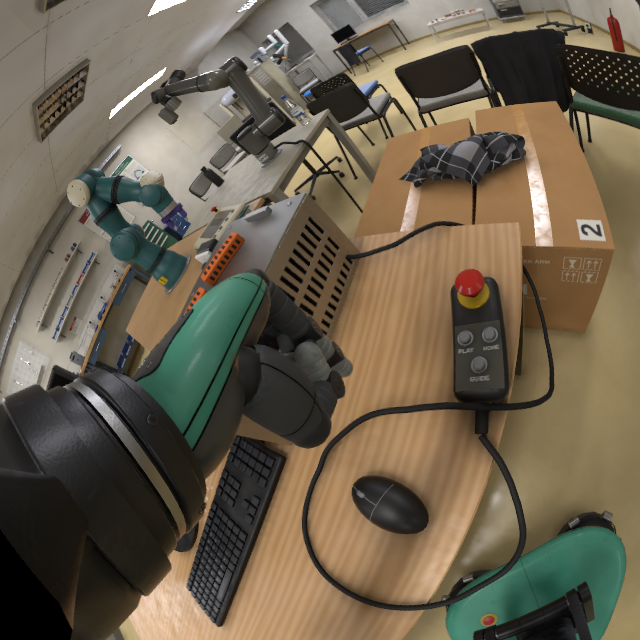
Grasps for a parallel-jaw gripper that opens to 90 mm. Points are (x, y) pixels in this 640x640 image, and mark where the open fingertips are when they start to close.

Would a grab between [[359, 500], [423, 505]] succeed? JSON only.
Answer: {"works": false, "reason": "too_narrow"}

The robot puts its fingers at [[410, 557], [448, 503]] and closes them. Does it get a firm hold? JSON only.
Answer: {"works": false, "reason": "misses"}

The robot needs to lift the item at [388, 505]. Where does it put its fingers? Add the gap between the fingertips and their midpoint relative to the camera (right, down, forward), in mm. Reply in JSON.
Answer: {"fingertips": [[372, 529], [408, 478]], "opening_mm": 82, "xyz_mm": [86, 226, 282]}

